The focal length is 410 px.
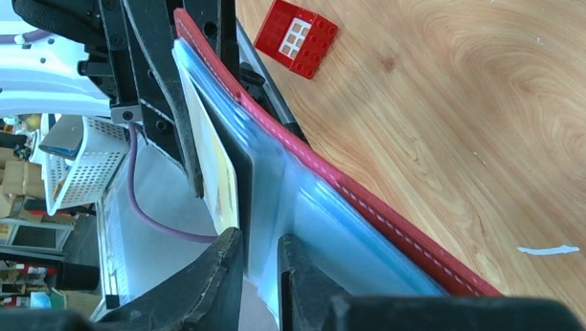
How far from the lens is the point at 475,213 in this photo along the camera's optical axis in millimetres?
299

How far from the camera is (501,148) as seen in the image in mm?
297

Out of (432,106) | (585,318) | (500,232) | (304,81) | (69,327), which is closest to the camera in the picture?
(69,327)

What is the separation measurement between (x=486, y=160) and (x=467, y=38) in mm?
102

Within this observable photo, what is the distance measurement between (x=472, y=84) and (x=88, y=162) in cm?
74.7

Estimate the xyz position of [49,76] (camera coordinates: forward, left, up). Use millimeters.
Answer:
(355, 214, 79)

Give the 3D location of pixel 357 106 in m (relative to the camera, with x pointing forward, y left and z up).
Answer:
(0.409, -0.063, 0.057)

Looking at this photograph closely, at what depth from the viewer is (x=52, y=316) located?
33 mm

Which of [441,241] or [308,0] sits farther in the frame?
[308,0]

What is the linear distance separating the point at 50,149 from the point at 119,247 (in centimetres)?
23.9

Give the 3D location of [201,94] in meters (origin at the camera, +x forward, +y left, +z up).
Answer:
(0.150, 0.033, 0.026)

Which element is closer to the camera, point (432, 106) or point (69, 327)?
point (69, 327)

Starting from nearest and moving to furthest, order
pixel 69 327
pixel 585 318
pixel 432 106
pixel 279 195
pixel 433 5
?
1. pixel 69 327
2. pixel 279 195
3. pixel 585 318
4. pixel 432 106
5. pixel 433 5

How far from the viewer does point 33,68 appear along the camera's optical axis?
1.140 ft

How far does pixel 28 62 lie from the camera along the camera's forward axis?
346 millimetres

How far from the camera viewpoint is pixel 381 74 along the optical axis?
39.6 centimetres

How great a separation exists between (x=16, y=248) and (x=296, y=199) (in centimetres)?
462.3

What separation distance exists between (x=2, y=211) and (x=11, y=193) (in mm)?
199

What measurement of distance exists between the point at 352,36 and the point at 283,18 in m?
0.098

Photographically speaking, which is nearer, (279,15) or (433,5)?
(433,5)

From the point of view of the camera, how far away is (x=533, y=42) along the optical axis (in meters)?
0.297

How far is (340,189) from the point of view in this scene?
0.123 m

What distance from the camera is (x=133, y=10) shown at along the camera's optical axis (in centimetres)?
19.7
